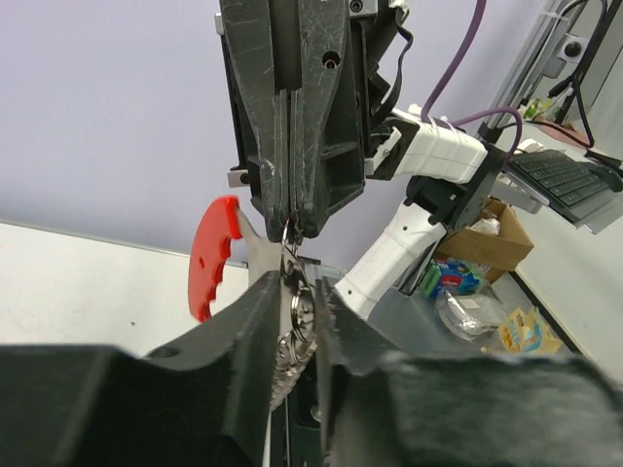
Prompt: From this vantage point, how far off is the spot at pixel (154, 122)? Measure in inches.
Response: about 27.0 inches

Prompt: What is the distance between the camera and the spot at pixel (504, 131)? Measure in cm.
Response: about 72.8 centimeters

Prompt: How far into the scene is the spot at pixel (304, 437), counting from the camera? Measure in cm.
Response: about 54.9 centimeters

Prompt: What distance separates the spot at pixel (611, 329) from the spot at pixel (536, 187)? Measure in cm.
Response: about 193.6 centimeters

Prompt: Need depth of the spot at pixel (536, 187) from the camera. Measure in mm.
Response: about 581 millimeters

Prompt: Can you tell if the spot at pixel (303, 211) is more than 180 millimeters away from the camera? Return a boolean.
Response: false

